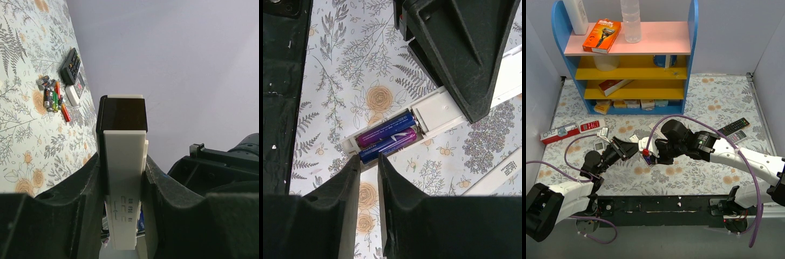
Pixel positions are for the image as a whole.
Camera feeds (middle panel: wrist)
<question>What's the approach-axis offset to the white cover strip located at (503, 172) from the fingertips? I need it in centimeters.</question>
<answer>8.7 centimeters</answer>
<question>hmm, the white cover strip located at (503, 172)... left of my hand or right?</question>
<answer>Right</answer>
